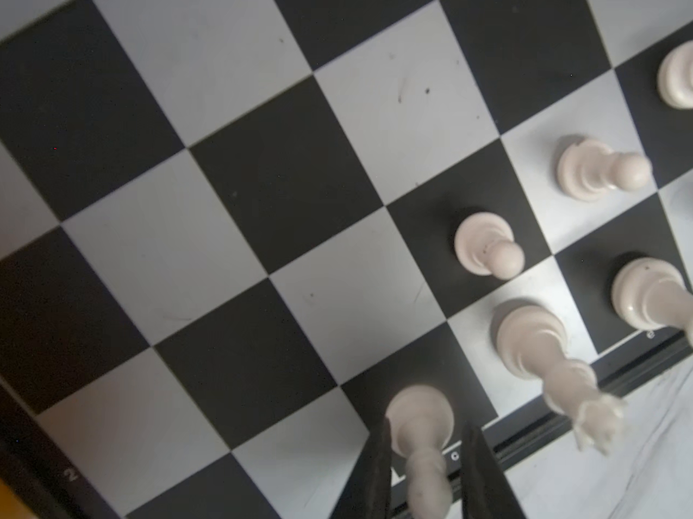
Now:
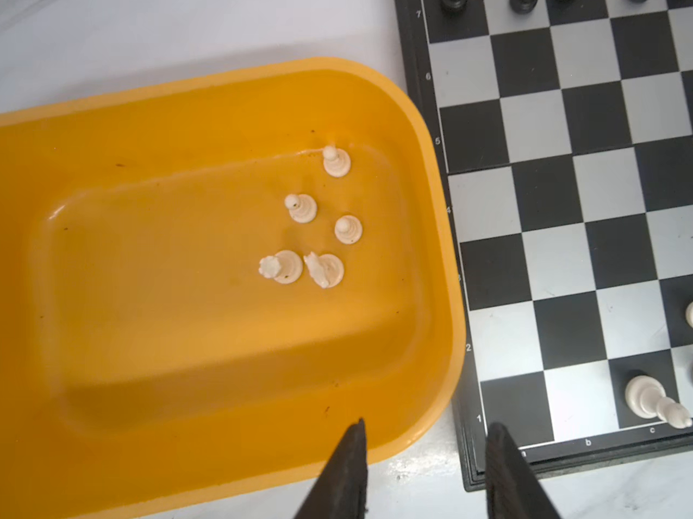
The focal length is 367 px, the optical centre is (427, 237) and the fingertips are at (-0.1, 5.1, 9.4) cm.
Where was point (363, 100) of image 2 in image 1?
out of view
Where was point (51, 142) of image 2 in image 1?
out of view
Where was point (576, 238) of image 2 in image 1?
[185, 188]
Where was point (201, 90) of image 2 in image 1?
out of view
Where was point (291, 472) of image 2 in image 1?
out of view
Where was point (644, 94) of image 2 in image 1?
out of view
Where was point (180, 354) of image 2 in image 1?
out of view
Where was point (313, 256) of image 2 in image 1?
out of view
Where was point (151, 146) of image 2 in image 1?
out of view
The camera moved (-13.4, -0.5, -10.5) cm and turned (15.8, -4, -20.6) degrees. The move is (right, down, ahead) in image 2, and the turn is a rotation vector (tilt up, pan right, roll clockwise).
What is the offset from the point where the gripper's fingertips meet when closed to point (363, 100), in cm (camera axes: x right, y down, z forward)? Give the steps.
Match in image 1: out of view, so can't triangulate
Depth by eye ~ 17.9 cm
Right of the camera ~ -3.1 cm
Down from the camera ~ -6.3 cm
Offset = (right, down, depth) - fingertips = (-3.1, -6.3, 17.9) - (-0.1, 5.1, 9.4) = (-3.0, -11.4, 8.5) cm
If I closed now, would that point be between the fingertips? no
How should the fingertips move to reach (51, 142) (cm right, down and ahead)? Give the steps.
Match in image 1: out of view, so can't triangulate
Depth by eye ~ 17.3 cm
Right of the camera ~ -17.8 cm
Down from the camera ~ -4.2 cm
Offset = (right, down, depth) - fingertips = (-17.8, -4.2, 17.3) - (-0.1, 5.1, 9.4) = (-17.7, -9.3, 7.9) cm
If I closed now, would that point be between the fingertips? no
